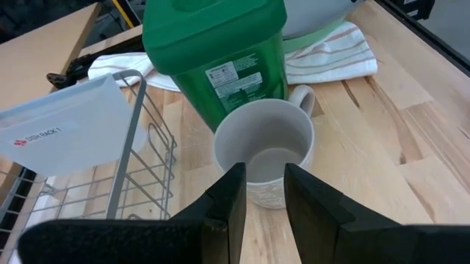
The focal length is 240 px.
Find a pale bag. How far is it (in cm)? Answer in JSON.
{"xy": [66, 132], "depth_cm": 28.8}
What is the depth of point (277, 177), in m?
0.30
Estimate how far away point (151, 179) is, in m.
0.37
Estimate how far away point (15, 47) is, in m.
1.03
